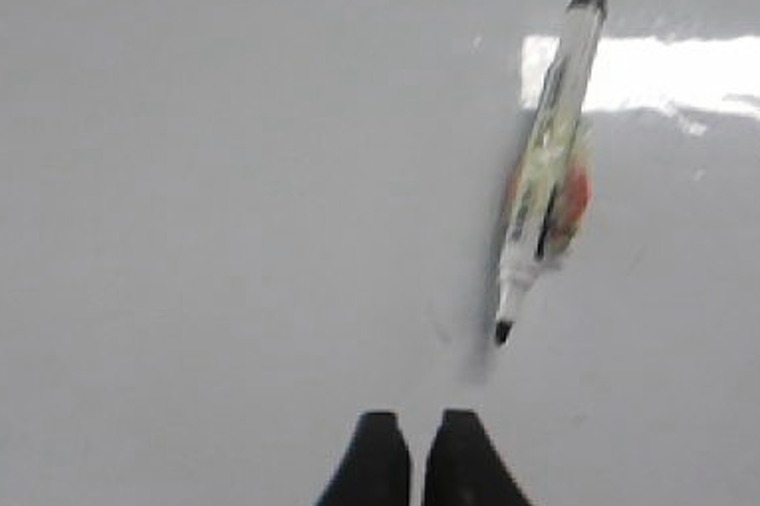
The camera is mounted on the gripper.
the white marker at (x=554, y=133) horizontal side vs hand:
right
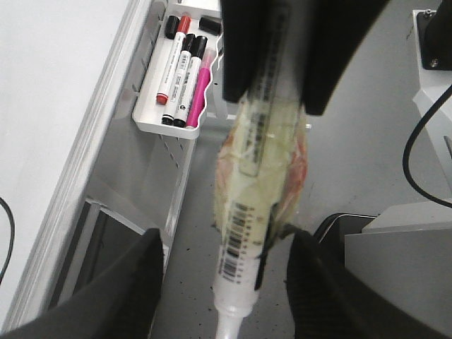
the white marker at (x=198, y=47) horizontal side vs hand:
left
